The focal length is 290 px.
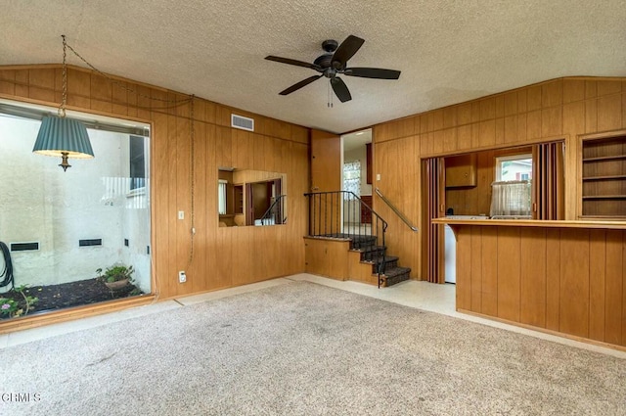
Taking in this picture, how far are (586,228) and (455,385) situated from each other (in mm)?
2020

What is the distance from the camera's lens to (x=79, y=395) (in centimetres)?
201

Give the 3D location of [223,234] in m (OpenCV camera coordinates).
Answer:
(-1.51, 0.45, 4.88)

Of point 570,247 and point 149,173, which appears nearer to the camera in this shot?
point 570,247

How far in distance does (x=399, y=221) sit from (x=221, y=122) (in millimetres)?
3730

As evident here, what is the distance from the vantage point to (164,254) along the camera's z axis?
421cm

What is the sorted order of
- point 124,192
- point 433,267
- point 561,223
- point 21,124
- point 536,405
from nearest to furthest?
point 536,405
point 561,223
point 21,124
point 124,192
point 433,267

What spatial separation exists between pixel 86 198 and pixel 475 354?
524 centimetres

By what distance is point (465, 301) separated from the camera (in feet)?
11.8

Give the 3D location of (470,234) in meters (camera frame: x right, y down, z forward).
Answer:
(1.95, 0.33, 3.57)

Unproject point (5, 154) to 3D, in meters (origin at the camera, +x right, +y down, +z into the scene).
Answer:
(-3.65, -0.64, 3.43)

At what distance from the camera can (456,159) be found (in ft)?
17.8

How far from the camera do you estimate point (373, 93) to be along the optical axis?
14.3 ft

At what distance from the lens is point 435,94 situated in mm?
4395

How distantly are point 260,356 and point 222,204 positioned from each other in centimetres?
294

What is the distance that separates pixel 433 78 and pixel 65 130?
4284 mm

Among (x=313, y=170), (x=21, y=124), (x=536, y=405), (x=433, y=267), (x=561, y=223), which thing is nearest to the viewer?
(x=536, y=405)

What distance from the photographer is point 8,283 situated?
3.59m

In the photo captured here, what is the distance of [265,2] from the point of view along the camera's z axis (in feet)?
7.86

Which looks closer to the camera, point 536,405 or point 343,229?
point 536,405

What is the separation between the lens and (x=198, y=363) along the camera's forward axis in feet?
7.97

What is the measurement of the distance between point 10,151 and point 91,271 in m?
1.87

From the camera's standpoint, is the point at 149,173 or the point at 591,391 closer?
the point at 591,391
